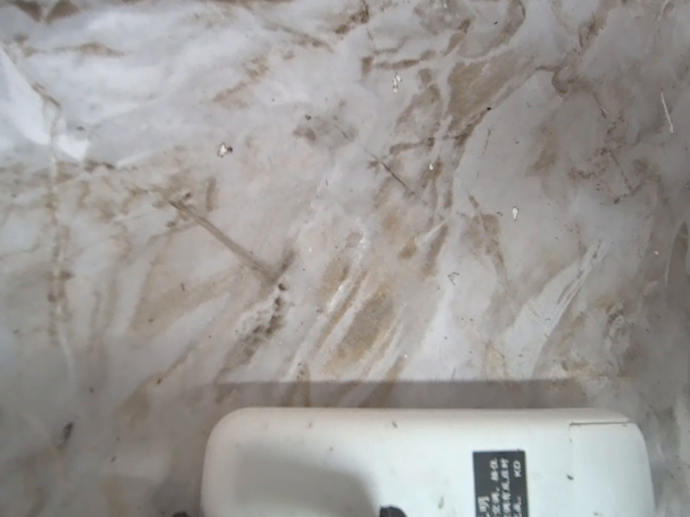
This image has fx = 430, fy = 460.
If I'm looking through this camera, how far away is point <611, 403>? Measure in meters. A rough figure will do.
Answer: The depth of point <611, 403> is 0.17 meters.
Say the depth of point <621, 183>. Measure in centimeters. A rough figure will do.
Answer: Relative to the camera, point <621, 183> sits at a depth of 19 centimeters.
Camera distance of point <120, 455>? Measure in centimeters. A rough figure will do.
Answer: Relative to the camera, point <120, 455> sits at a depth of 9 centimeters.
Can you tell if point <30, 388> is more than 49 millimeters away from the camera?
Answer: yes
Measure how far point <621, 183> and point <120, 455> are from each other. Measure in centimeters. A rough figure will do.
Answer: Point <621, 183> and point <120, 455> sit about 20 centimeters from each other.
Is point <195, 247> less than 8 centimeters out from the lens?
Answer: no
